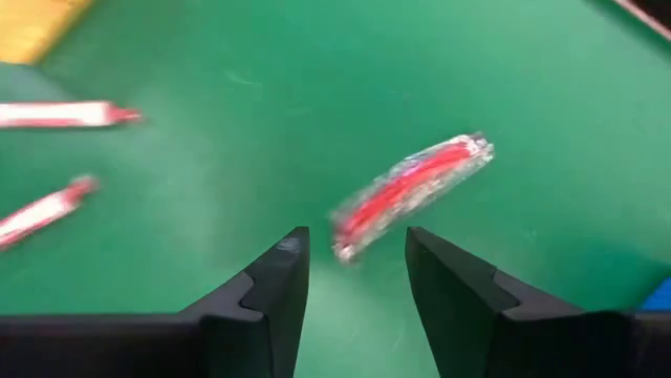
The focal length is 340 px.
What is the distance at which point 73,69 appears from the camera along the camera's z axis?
0.186m

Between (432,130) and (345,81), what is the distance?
5.7 centimetres

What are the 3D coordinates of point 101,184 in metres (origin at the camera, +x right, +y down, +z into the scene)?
(-0.129, -0.003, 0.187)

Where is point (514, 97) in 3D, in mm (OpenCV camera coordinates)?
(104, -53, 197)

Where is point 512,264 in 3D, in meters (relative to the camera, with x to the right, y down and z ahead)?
(0.102, 0.043, 0.195)

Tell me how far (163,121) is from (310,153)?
0.084 meters

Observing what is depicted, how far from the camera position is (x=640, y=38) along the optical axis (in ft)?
0.643

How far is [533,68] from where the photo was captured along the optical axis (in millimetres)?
197

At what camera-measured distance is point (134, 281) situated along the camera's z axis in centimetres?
18.8

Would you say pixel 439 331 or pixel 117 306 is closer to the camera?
pixel 439 331

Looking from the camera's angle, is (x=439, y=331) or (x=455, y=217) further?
(x=455, y=217)

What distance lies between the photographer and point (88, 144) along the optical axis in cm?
18.7

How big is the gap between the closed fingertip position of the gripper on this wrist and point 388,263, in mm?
89

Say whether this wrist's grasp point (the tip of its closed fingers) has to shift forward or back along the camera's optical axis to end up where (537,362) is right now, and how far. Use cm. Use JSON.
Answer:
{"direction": "back", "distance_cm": 5.8}

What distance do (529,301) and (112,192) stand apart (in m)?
0.203

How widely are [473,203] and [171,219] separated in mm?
171

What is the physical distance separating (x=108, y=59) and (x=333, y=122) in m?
0.130

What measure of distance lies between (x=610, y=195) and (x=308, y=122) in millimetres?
180

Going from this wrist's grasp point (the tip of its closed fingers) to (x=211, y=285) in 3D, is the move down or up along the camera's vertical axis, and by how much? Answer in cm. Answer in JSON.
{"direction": "down", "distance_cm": 3.5}

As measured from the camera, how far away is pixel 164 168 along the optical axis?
18.9cm

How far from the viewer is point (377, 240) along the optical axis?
19.3cm

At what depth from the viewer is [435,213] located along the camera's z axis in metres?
0.194

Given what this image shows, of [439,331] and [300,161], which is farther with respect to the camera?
[300,161]

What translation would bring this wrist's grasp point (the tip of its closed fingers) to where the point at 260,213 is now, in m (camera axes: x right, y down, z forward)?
(-0.052, -0.005, 0.082)

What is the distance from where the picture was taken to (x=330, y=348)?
0.191 metres
